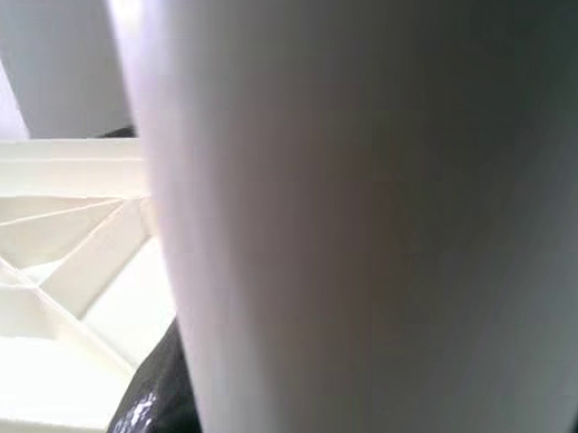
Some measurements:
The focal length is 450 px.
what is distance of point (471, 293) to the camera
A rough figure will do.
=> 2 inches
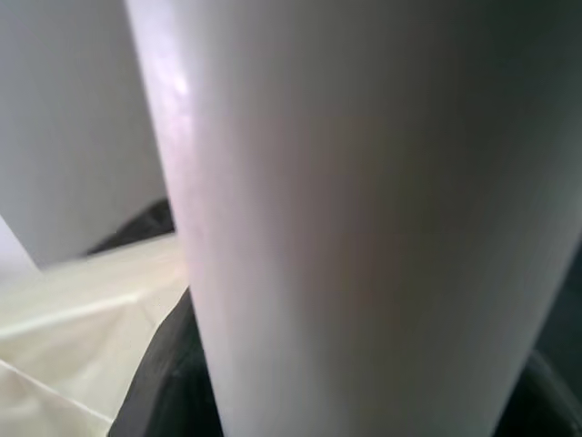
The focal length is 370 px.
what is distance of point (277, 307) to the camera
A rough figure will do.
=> 2 inches
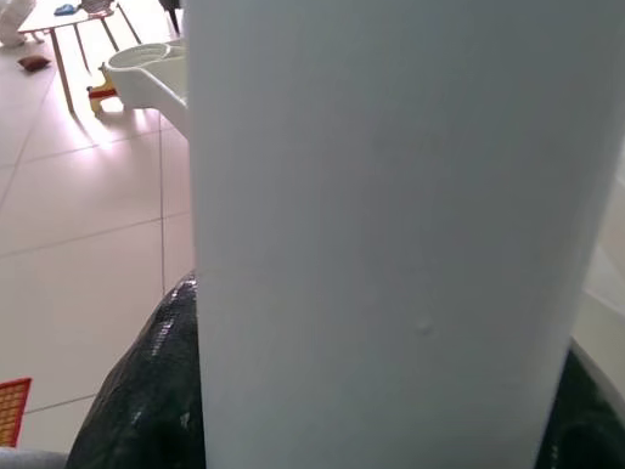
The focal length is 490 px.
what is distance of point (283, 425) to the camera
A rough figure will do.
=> 2 inches
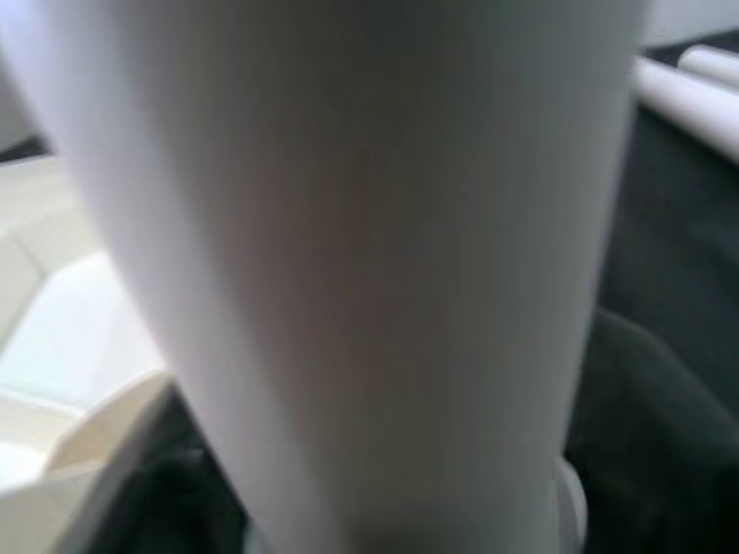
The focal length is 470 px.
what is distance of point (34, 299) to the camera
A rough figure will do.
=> 11 inches
